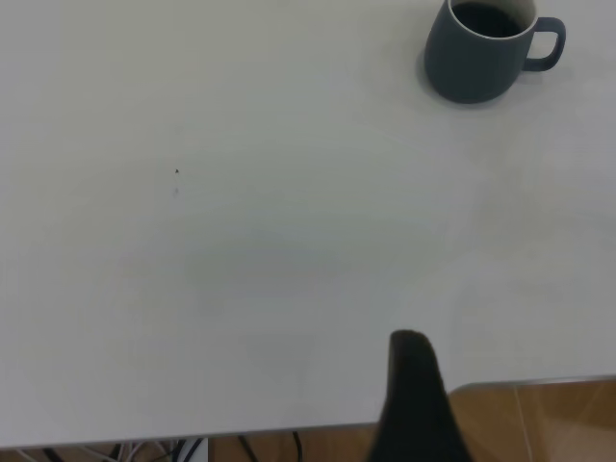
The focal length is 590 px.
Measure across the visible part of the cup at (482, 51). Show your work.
Real size ≈ 13.8 cm
Opposite edges: (424, 51), (562, 51)
Size in pixels = 562 − 424 = 138 px
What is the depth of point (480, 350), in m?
0.487
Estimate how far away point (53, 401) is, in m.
0.465
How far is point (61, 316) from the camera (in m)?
0.496
